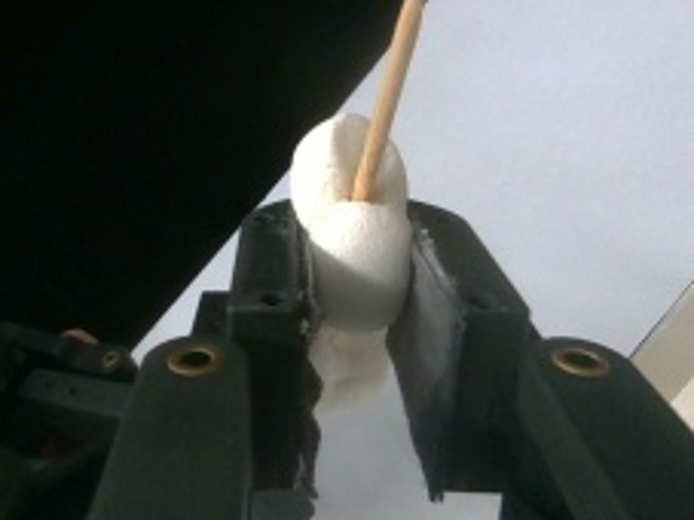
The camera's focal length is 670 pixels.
Q1. Checking: how far is the spot at pixel 628,22 from my camera right now? Tell me briefly.
A1. Roughly 13.2 inches from the viewpoint.

Q2. Depth reading at the marshmallow near 350,237? Tell me briefly.
A2. Roughly 3.7 inches from the viewpoint.

Q3. camera to the spot at pixel 197,10 distance pls
Tell me briefly.
A3. Estimated at 37.4 inches.

Q4. Does the spot at pixel 304,102 appear closer to the camera than the spot at pixel 649,47 in this picture? (Y/N)
A4. N

Q5. Which would the camera see as farther away: the spot at pixel 129,194 or the spot at pixel 664,215? Tell me briefly.
A5. It's the spot at pixel 129,194.

